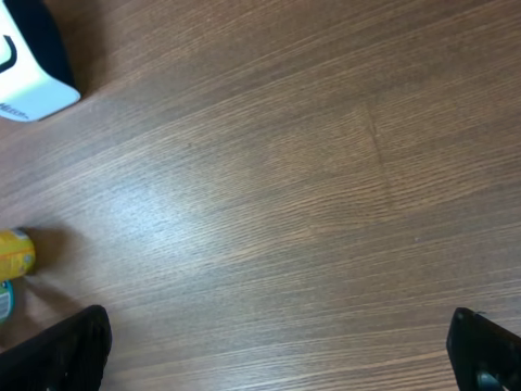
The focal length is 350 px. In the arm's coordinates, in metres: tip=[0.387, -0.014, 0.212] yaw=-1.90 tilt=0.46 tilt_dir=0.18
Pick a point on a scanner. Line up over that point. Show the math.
Scanner: pixel (0, 60)
Where the gripper would land: (339, 226)
Error right in the image ≈ -0.306 m
Error up in the image ≈ 0.149 m
Image right, in the arm's axes = (cos(yaw), sin(yaw)) = (cos(-1.90), sin(-1.90)) = (-0.323, -0.946)
Image up, in the arm's axes = (-sin(yaw), cos(yaw)) = (0.946, -0.323)
Move = error right · image right + error up · image up = -0.306 · (-0.323, -0.946) + 0.149 · (0.946, -0.323) = (0.240, 0.241) m
New position = tip + move = (0.387, -0.014) + (0.240, 0.241) = (0.627, 0.227) m
Distance to move = √(0.240² + 0.241²) = 0.340 m
Lined up before moving (within 0.02 m)? 0.340 ≥ 0.02, so no
